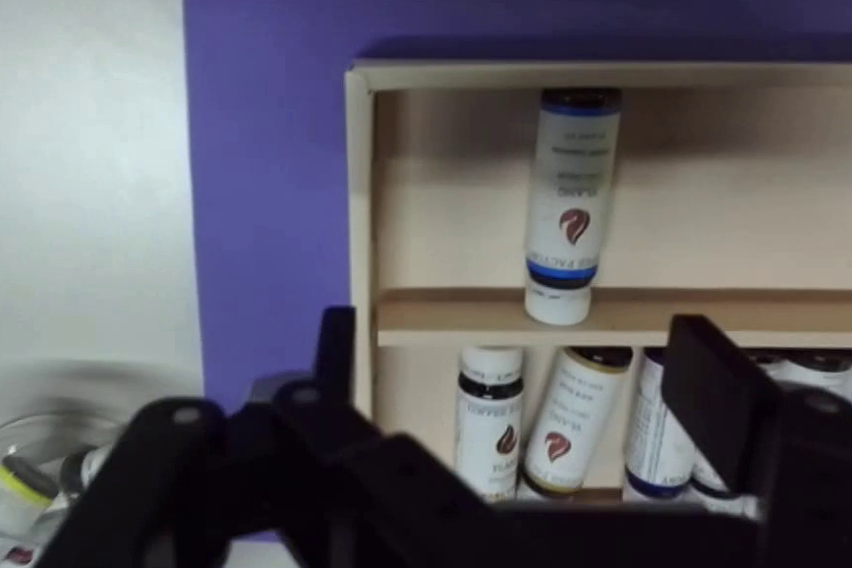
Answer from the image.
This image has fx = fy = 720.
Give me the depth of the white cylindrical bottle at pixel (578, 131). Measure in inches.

around 8.7 in

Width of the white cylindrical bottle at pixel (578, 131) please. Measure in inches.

around 1.0 in

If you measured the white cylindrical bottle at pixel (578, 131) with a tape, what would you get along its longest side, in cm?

around 8.0 cm

